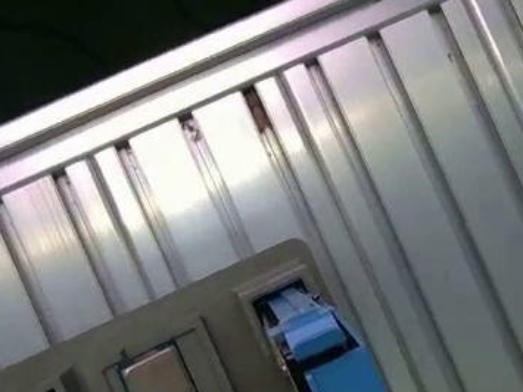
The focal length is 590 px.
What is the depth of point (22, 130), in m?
0.334
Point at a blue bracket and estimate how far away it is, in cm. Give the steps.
Pixel: (333, 355)
Edge pixels: (304, 378), (364, 342)
Size in the image = sqrt((364 - 304)**2 + (378 - 342)**2) = 70 px
Real size ~ 2.1 cm
Depth = focal length * real size / size in the image = 590 * 2.1 / 70 = 17.7 cm
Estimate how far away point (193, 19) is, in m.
1.179
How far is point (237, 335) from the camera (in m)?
0.325
